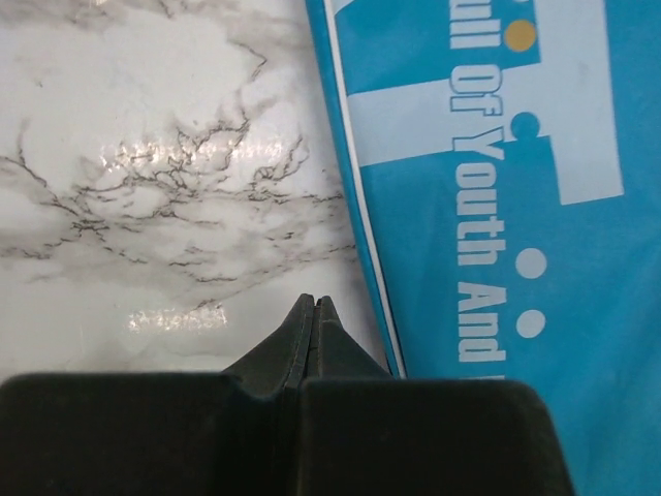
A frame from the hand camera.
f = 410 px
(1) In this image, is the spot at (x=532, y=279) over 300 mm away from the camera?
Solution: no
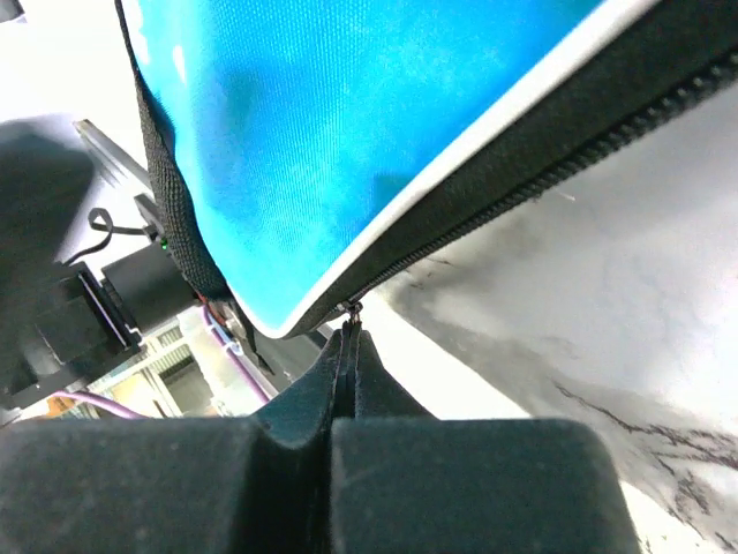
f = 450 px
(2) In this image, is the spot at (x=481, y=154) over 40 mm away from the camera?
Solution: yes
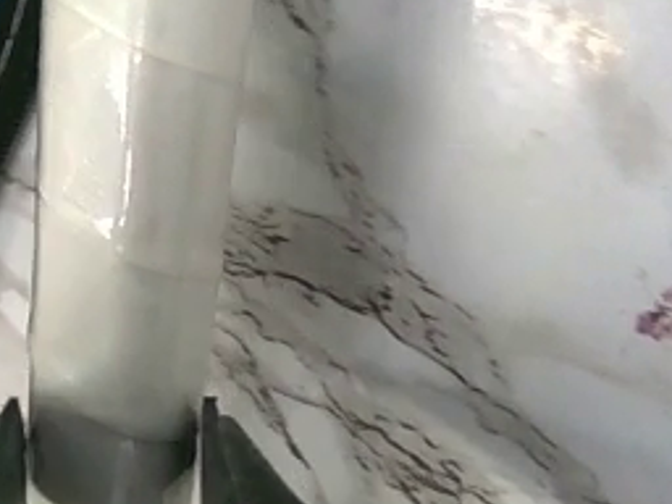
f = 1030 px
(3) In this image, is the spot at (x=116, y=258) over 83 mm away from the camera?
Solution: yes
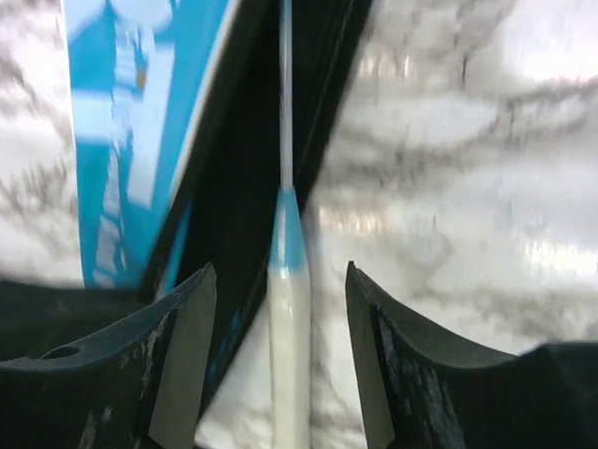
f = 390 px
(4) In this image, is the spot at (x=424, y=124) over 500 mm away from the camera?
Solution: no
